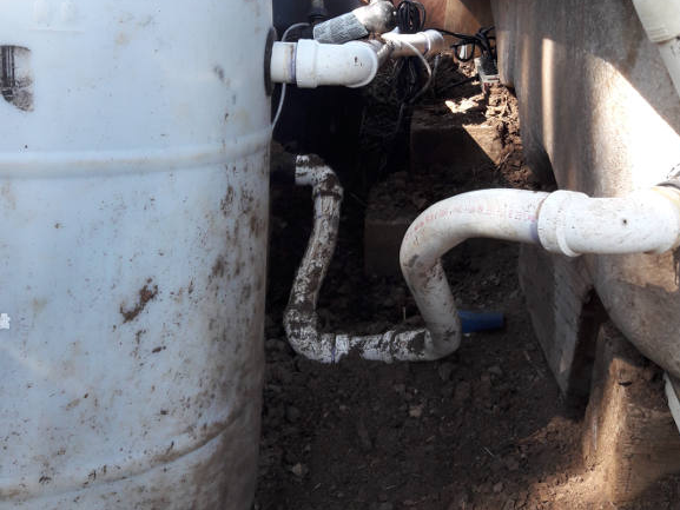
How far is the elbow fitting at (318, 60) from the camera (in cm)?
105.5
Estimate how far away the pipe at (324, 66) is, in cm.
105.5
